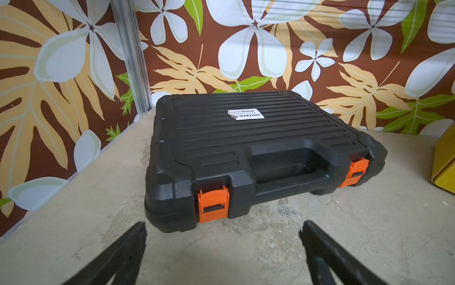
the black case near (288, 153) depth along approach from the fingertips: 14 centimeters
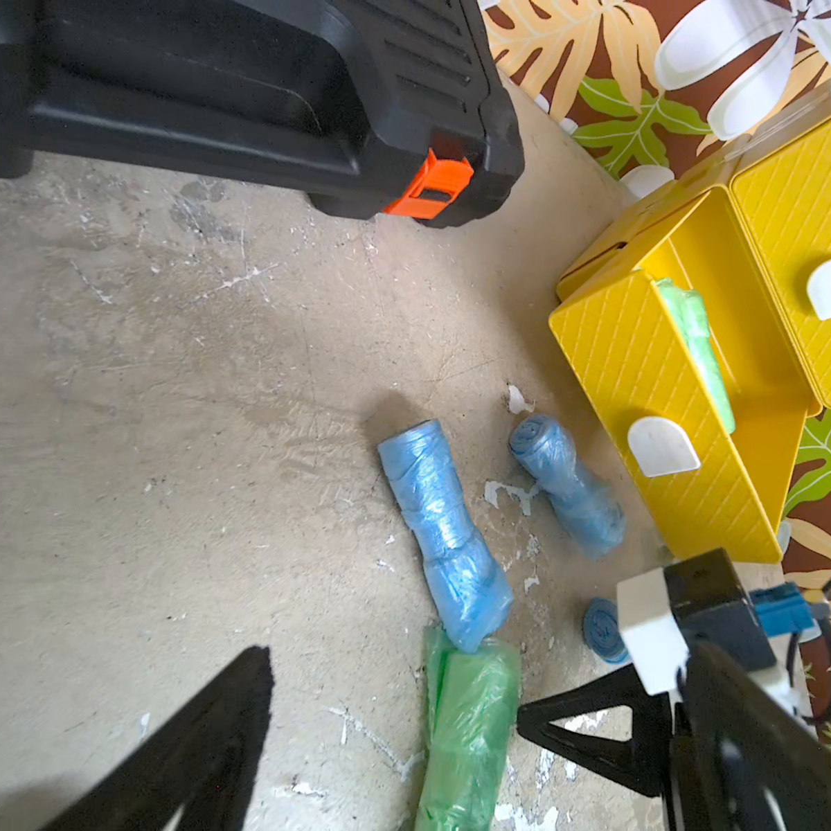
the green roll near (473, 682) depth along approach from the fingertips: 8 centimeters
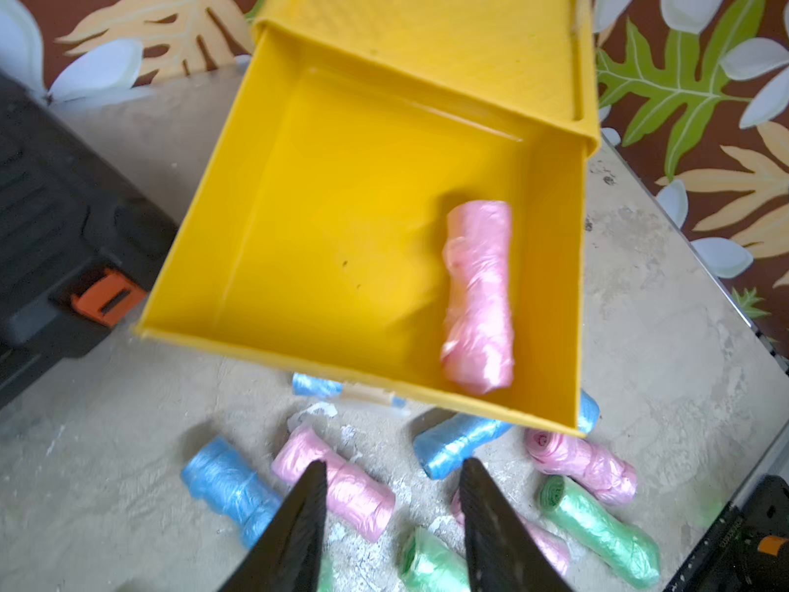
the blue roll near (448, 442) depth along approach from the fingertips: 14 centimeters
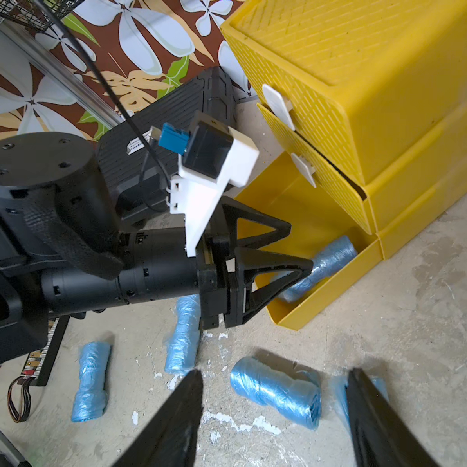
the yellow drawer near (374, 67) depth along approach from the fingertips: 10 centimeters
